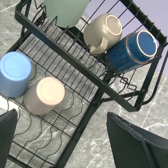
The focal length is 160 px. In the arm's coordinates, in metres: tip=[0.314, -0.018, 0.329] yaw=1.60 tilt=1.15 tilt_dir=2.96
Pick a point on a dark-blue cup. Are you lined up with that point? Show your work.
Dark-blue cup: pixel (132, 49)
Spot straight below the gripper: (19, 124)
Gap right in the image ~ 0.148 m
Gap up in the image ~ 0.126 m
Image right, in the arm's axes = (cos(yaw), sin(yaw)) = (cos(1.60), sin(1.60)) = (-0.029, 1.000)
Image up, in the arm's axes = (-sin(yaw), cos(yaw)) = (-1.000, -0.029)
Move = gap right * image right + gap up * image up = 0.148 * (-0.029, 1.000) + 0.126 * (-1.000, -0.029) = (-0.130, 0.144) m
Goal = tip + move = (0.314, -0.018) + (-0.130, 0.144) = (0.184, 0.126) m
Distance to move = sqrt((-0.130)**2 + 0.144**2) = 0.194 m
Lined up (within 0.02 m)? 0.194 >= 0.02, so no
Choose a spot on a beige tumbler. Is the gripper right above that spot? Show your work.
Beige tumbler: pixel (45, 95)
Spot straight below the gripper: (19, 124)
Gap right in the image ~ 0.027 m
Gap up in the image ~ 0.055 m
Image right, in the arm's axes = (cos(yaw), sin(yaw)) = (cos(1.60), sin(1.60)) = (-0.029, 1.000)
Image up, in the arm's axes = (-sin(yaw), cos(yaw)) = (-1.000, -0.029)
Move = gap right * image right + gap up * image up = 0.027 * (-0.029, 1.000) + 0.055 * (-1.000, -0.029) = (-0.056, 0.025) m
Goal = tip + move = (0.314, -0.018) + (-0.056, 0.025) = (0.258, 0.007) m
Distance to move = sqrt((-0.056)**2 + 0.025**2) = 0.061 m
Lined up (within 0.02 m)? 0.061 >= 0.02, so no
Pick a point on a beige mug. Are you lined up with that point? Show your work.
Beige mug: pixel (102, 31)
Spot straight below the gripper: (19, 124)
Gap right in the image ~ 0.100 m
Gap up in the image ~ 0.159 m
Image right, in the arm's axes = (cos(yaw), sin(yaw)) = (cos(1.60), sin(1.60)) = (-0.029, 1.000)
Image up, in the arm's axes = (-sin(yaw), cos(yaw)) = (-1.000, -0.029)
Move = gap right * image right + gap up * image up = 0.100 * (-0.029, 1.000) + 0.159 * (-1.000, -0.029) = (-0.162, 0.095) m
Goal = tip + move = (0.314, -0.018) + (-0.162, 0.095) = (0.152, 0.077) m
Distance to move = sqrt((-0.162)**2 + 0.095**2) = 0.188 m
Lined up (within 0.02 m)? 0.188 >= 0.02, so no
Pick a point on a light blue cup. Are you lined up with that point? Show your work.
Light blue cup: pixel (13, 74)
Spot straight below the gripper: (19, 124)
Gap right in the image ~ -0.037 m
Gap up in the image ~ 0.089 m
Image right, in the arm's axes = (cos(yaw), sin(yaw)) = (cos(1.60), sin(1.60)) = (-0.029, 1.000)
Image up, in the arm's axes = (-sin(yaw), cos(yaw)) = (-1.000, -0.029)
Move = gap right * image right + gap up * image up = -0.037 * (-0.029, 1.000) + 0.089 * (-1.000, -0.029) = (-0.088, -0.040) m
Goal = tip + move = (0.314, -0.018) + (-0.088, -0.040) = (0.226, -0.058) m
Distance to move = sqrt((-0.088)**2 + (-0.040)**2) = 0.097 m
Lined up (within 0.02 m)? 0.097 >= 0.02, so no
